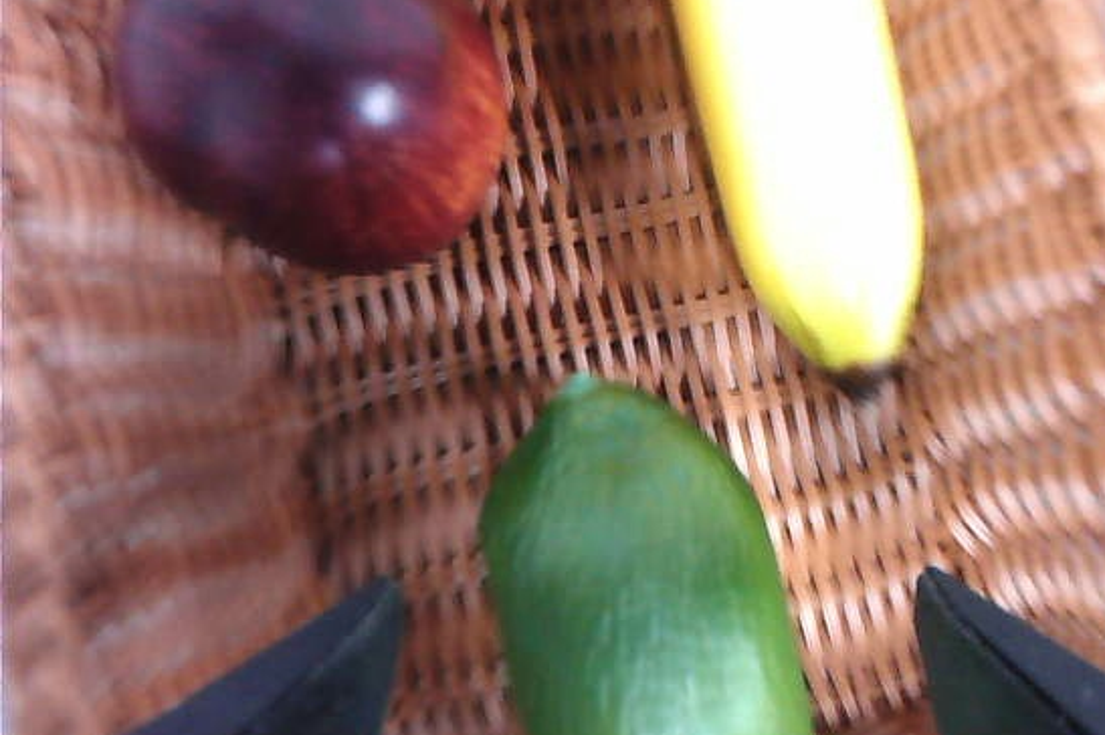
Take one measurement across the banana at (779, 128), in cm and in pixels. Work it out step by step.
True size ~ 4.1 cm
Endpoints: (705, 143), (903, 104)
Size in the image = sqrt((903 - 705)**2 + (143 - 104)**2) = 202 px
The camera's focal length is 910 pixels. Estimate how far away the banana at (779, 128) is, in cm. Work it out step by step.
Depth = focal length * true size / size in the image = 910 * 4.1 / 202 = 18.5 cm
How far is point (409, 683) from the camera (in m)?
0.195
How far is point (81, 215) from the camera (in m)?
0.160
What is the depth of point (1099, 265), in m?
0.167
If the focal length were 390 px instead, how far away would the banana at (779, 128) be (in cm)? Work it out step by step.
Depth = focal length * true size / size in the image = 390 * 4.1 / 202 = 7.9 cm
